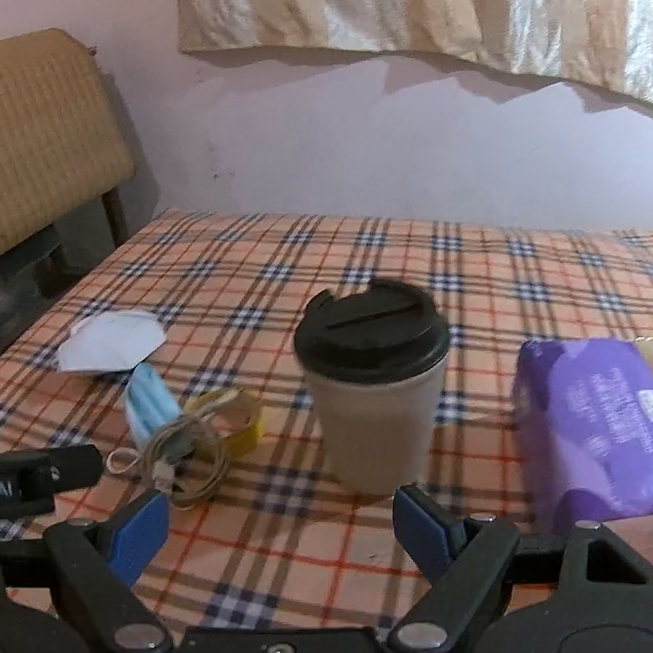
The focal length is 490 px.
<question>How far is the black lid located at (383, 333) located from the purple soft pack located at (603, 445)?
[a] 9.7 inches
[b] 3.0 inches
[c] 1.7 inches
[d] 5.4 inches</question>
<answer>[d] 5.4 inches</answer>
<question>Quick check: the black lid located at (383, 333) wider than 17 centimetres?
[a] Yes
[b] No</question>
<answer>[b] No</answer>
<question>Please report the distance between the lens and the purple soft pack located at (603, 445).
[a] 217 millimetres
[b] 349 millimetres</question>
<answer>[a] 217 millimetres</answer>
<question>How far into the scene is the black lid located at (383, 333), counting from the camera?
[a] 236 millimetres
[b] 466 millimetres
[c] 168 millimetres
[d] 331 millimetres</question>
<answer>[a] 236 millimetres</answer>
